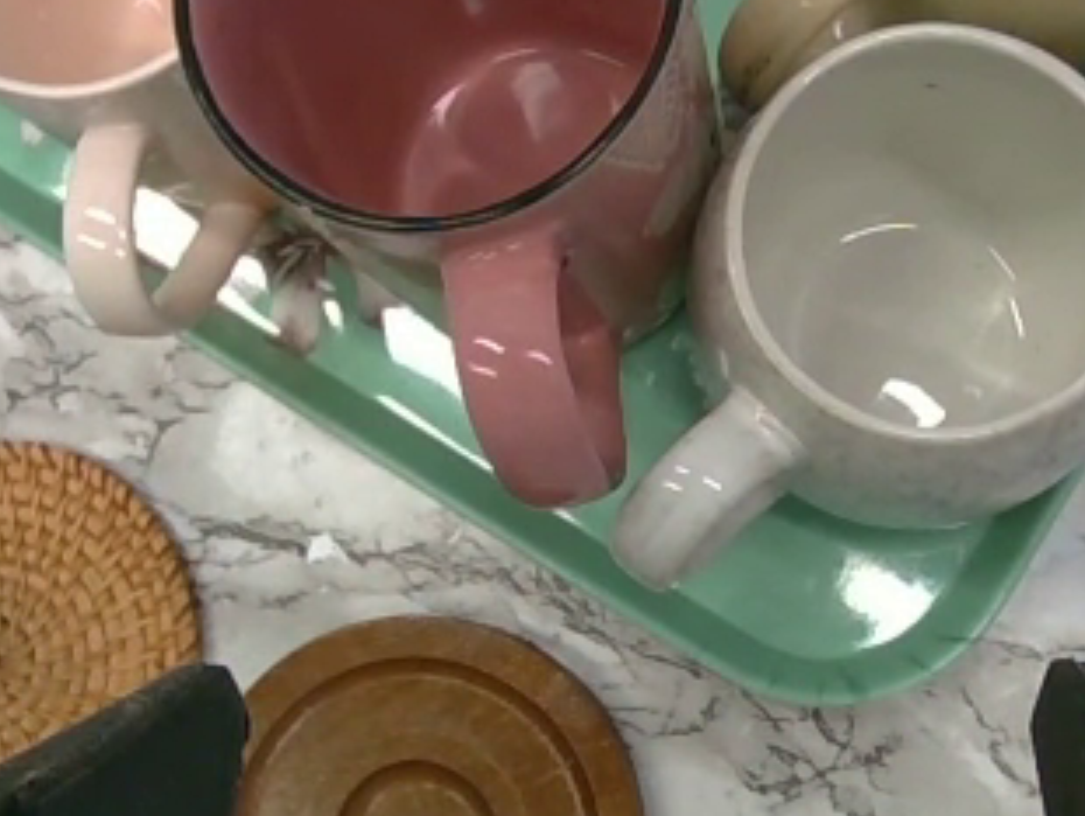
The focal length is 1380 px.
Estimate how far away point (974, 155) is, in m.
0.289
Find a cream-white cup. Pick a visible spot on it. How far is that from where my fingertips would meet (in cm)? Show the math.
Where the fingertips would meet: at (636, 687), depth ≈ 14.9 cm
Cream-white cup: at (925, 281), depth ≈ 32.6 cm
Forward = object depth - fingertip depth = 32.6 - 14.9 = 17.7 cm
Right of the fingertips ≈ 6.0 cm
Down from the fingertips ≈ -7.4 cm
Straight-line distance = √(forward² + right² + down²) = √(17.7² + 6.0² + (-7.4)²) = 20.1 cm
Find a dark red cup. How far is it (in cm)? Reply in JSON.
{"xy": [449, 40], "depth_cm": 31.1}
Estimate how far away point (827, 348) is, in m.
0.328
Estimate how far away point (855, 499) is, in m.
0.271
